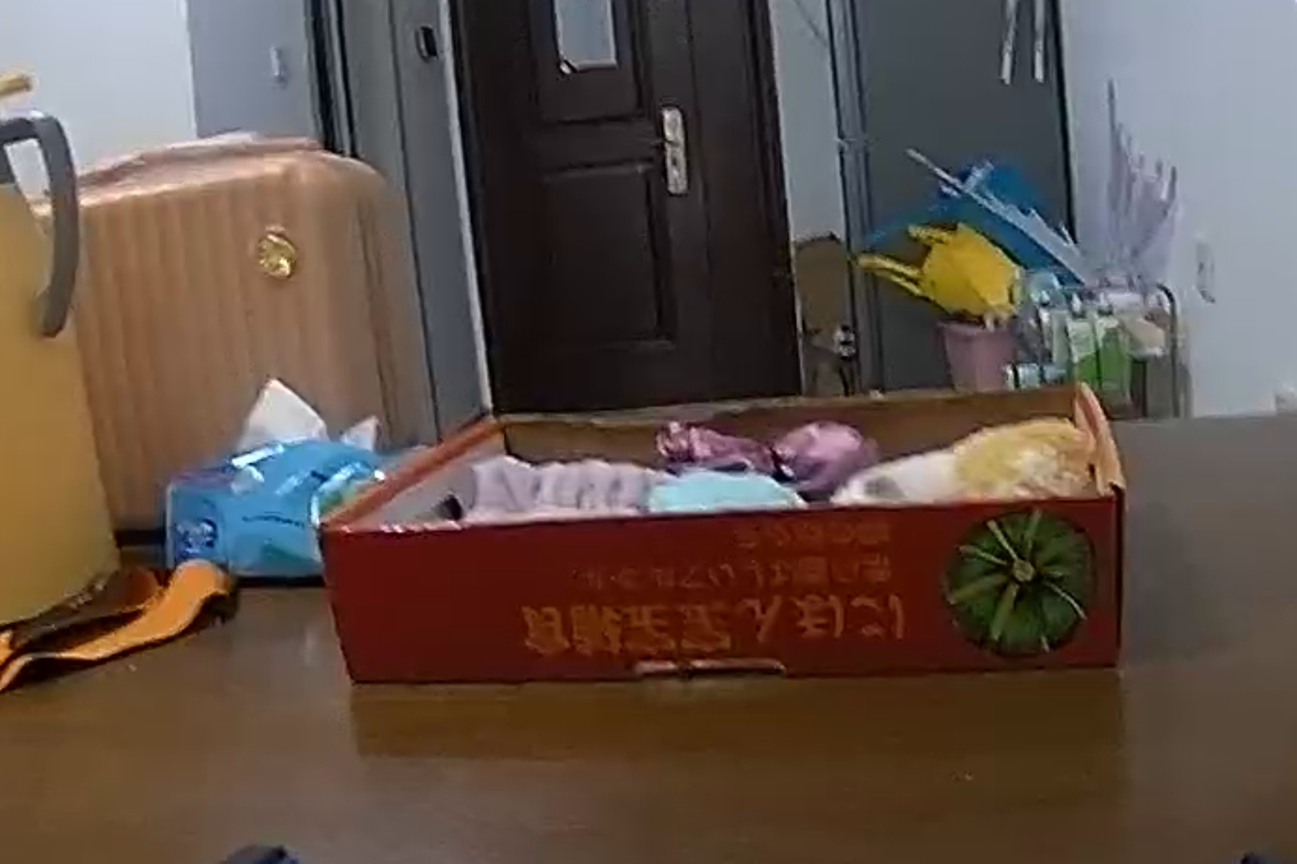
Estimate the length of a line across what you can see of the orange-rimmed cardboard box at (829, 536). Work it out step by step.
True span ≈ 32.3 cm
Edge pixels: (323, 557), (1121, 525)
Apparent span = sqrt((1121 - 323)^2 + (557 - 525)^2) = 799 px
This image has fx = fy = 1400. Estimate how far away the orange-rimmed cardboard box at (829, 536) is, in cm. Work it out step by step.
Distance = focal length * true span / apparent span = 1400 * 32.3 / 799 = 56.6 cm
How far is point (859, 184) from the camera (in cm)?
335.9
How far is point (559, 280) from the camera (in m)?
5.107
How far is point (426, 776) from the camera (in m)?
0.488
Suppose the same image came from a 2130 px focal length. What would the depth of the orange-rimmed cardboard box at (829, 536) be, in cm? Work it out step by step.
Distance = focal length * true span / apparent span = 2130 * 32.3 / 799 = 86.1 cm
